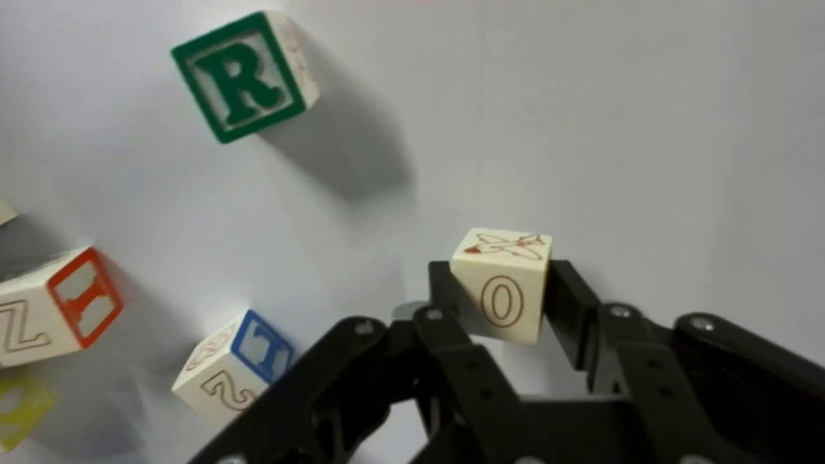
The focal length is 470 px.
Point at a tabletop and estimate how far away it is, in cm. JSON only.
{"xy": [644, 161], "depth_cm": 19.4}
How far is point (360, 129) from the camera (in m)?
0.181
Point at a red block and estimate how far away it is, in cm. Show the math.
Location: (59, 308)
Endpoints: (32, 269), (70, 352)
Size in the image = sqrt((70 - 32)^2 + (352 - 269)^2) = 91 px
Physical size ≈ 3.4 cm
Distance from the camera = focal length * physical size / size in the image = 470 * 3.4 / 91 = 17.6 cm
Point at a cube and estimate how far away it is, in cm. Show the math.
Location: (505, 308)
Endpoints: (488, 335), (503, 230)
Size in the image = sqrt((503 - 488)^2 + (335 - 230)^2) = 106 px
Physical size ≈ 3.9 cm
Distance from the camera = focal length * physical size / size in the image = 470 * 3.9 / 106 = 17.3 cm
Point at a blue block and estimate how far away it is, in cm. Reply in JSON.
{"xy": [231, 364], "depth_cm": 18.3}
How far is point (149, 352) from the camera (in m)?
0.216
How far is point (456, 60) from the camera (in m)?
0.173
